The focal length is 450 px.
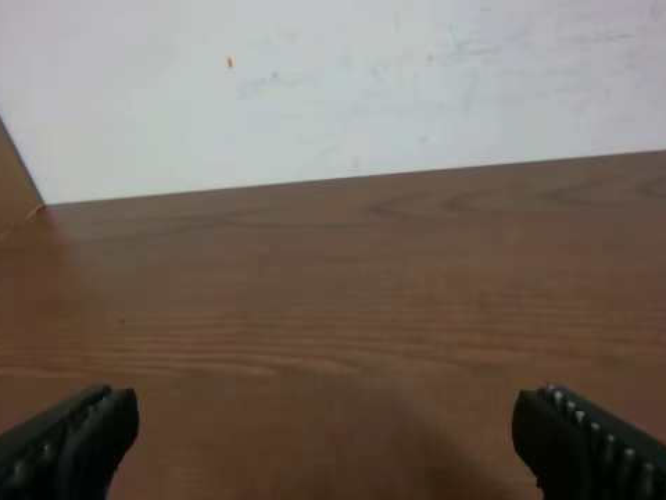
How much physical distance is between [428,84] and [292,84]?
0.168 m

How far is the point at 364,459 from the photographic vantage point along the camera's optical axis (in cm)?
26.6

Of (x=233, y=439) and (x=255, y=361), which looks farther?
(x=255, y=361)

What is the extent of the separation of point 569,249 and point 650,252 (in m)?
0.064

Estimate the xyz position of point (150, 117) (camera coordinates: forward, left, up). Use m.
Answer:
(0.605, 0.247, 0.179)

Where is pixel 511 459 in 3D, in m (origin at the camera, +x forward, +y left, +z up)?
(0.254, -0.100, -0.118)

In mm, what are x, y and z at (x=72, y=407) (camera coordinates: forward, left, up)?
(84, 49, -30)

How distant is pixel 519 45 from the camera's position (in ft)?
1.695

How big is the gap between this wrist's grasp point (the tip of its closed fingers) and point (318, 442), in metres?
0.203

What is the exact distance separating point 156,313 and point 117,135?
33.1cm

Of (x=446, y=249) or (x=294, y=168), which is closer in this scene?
(x=446, y=249)

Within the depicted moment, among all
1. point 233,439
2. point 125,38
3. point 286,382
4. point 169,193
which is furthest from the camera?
point 169,193

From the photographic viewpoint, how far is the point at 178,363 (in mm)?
355

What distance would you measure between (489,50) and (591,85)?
130 millimetres

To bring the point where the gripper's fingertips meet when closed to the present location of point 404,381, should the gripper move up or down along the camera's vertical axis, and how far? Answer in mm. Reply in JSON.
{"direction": "down", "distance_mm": 56}

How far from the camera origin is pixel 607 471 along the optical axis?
0.076m

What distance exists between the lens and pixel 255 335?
14.65 inches

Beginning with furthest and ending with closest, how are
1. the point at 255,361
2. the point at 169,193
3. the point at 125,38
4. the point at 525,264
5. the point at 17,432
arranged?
the point at 169,193
the point at 125,38
the point at 525,264
the point at 255,361
the point at 17,432

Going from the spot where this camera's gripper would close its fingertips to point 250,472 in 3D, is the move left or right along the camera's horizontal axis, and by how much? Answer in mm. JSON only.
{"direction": "left", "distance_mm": 47}

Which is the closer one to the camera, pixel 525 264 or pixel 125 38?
pixel 525 264

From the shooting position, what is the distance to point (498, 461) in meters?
0.253

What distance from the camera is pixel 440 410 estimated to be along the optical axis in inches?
11.30

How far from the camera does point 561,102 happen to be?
545 millimetres

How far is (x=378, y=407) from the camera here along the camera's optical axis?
29.5 centimetres

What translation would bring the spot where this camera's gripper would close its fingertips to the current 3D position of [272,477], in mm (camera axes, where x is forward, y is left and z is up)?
(168, 34, -100)

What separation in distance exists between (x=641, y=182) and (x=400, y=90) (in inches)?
11.51

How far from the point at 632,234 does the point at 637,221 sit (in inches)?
1.04
